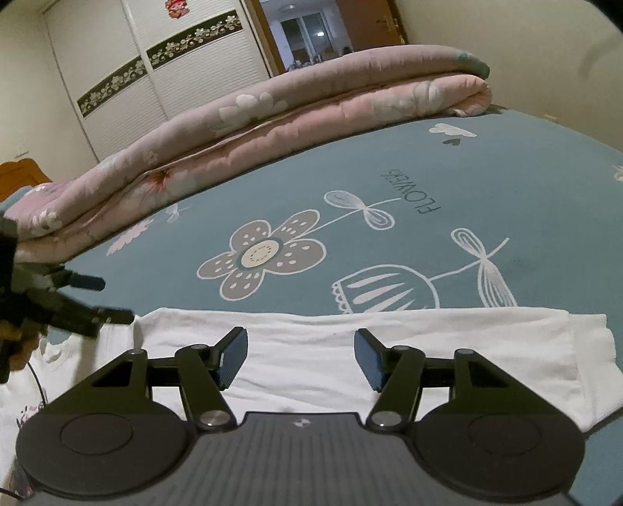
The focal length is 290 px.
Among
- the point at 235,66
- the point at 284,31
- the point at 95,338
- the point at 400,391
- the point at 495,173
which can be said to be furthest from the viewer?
the point at 284,31

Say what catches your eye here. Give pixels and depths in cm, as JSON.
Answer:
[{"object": "blue bedsheet", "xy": [525, 187], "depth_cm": 28.8}, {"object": "white shirt", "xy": [311, 362], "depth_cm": 20.9}]

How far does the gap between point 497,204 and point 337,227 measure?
0.663ft

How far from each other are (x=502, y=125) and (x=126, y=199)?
96.3 cm

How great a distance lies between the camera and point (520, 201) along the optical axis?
270mm

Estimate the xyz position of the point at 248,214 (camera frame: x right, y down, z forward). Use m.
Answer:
(-0.091, -0.089, 0.469)

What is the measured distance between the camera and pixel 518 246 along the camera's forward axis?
0.223 m

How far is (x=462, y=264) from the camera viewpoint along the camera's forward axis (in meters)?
0.234

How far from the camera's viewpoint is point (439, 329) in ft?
0.623

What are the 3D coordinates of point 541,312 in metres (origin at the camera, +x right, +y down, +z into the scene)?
(0.174, 0.032, 0.157)

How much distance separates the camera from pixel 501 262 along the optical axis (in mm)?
218

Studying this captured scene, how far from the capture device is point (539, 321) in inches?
6.03

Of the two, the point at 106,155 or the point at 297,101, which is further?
the point at 106,155

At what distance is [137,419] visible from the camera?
5.0cm

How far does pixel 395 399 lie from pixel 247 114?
69.3 centimetres

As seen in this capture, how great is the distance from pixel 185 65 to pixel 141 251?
1940 mm

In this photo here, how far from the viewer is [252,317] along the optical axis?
0.262 meters

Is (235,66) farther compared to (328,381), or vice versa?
(235,66)
